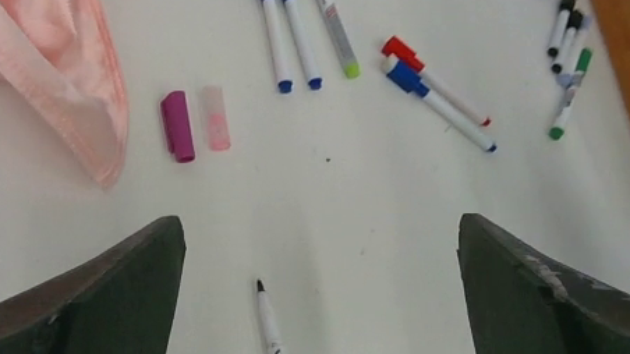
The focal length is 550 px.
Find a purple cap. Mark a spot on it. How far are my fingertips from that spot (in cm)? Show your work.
Where the fingertips would meet: at (318, 226), depth: about 14.9 cm
Purple cap: at (174, 114), depth: about 30.9 cm
Ahead = object depth - fingertip depth = 30.9 - 14.9 = 16.0 cm
Right of the fingertips: about -8.4 cm
Down from the fingertips: about -4.3 cm
Straight-line distance = sqrt(ahead^2 + right^2 + down^2) = sqrt(16.0^2 + (-8.4)^2 + (-4.3)^2) = 18.6 cm
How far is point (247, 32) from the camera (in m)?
0.37
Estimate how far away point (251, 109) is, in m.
0.34
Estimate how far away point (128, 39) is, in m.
0.33
